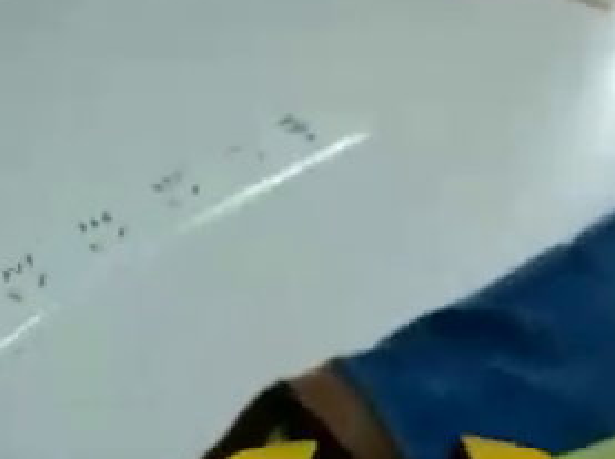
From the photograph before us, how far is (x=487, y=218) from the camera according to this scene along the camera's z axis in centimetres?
23.4

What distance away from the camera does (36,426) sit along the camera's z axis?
13.7cm

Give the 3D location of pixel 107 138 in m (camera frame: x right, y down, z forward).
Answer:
(-0.120, -0.053, 0.260)

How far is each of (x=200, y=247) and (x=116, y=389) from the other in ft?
0.243

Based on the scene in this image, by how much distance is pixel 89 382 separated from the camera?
152 millimetres

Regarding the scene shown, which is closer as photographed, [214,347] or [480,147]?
[214,347]

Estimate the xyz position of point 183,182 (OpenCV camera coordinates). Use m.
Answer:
(-0.064, -0.023, 0.235)

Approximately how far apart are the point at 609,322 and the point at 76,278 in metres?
0.230

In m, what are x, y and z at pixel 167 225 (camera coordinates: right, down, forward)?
(-0.065, -0.002, 0.213)

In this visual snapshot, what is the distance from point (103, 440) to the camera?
0.451 ft

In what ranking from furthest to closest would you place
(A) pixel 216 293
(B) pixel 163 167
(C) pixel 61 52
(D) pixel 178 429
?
(C) pixel 61 52 > (B) pixel 163 167 > (A) pixel 216 293 > (D) pixel 178 429

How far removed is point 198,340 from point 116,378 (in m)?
0.035

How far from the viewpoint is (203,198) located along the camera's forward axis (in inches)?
8.98

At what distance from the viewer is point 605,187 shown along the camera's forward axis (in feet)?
0.884

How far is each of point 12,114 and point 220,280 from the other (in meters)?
0.217

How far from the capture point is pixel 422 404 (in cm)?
14.0

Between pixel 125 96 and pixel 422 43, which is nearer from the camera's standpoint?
pixel 125 96

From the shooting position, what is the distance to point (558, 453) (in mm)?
132

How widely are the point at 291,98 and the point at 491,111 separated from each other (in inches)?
5.80

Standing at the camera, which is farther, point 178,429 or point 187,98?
point 187,98

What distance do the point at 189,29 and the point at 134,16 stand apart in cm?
8.0

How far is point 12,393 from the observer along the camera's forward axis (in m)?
0.144

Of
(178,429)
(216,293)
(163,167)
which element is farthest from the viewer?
(163,167)
